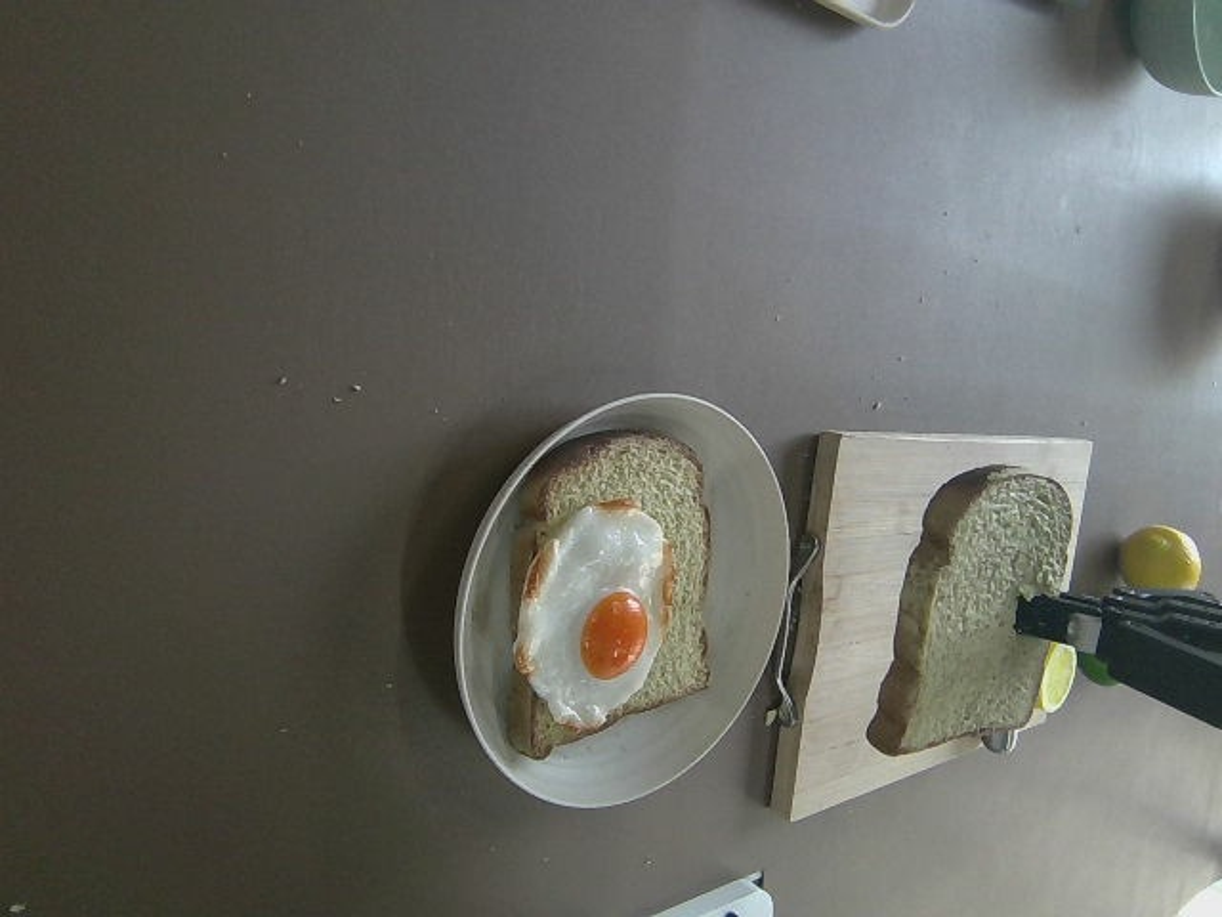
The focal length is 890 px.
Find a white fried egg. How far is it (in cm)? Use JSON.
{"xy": [600, 577], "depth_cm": 38.7}
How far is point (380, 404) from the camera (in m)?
0.347
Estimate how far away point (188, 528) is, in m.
0.311
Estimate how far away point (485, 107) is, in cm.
35.6
